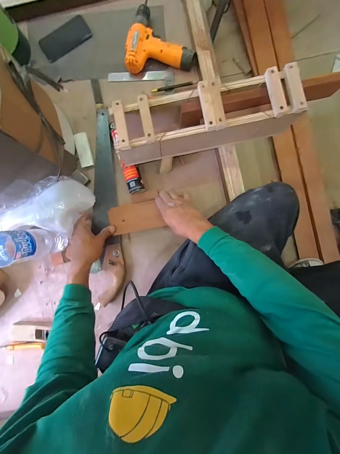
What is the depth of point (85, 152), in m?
0.61
